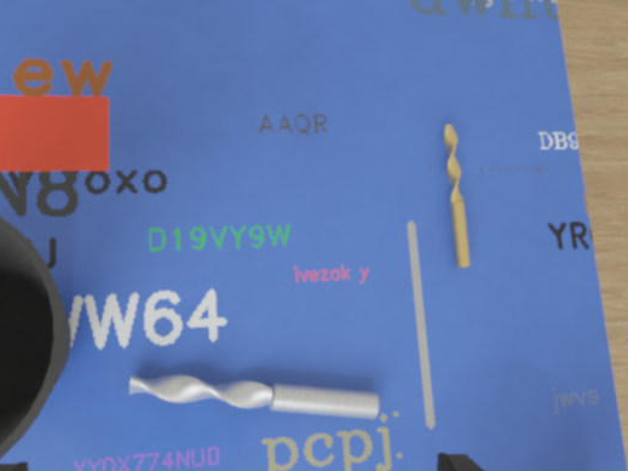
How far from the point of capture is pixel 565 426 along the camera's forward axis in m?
0.340

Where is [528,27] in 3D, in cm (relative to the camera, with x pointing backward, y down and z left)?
(-37.8, -12.4, -12.8)

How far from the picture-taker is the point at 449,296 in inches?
13.33

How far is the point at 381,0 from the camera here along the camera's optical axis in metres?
0.360

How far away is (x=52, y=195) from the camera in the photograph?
0.304 meters

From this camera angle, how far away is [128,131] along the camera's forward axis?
0.317 meters

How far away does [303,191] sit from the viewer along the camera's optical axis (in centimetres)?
33.1

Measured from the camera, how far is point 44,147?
30.7cm

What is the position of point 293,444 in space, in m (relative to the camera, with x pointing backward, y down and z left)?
(-0.309, 0.100, 0.010)

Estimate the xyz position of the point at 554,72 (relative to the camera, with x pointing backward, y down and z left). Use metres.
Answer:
(-0.377, -0.097, -0.142)

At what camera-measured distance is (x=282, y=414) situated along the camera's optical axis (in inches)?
12.21

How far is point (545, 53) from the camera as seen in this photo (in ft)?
1.238
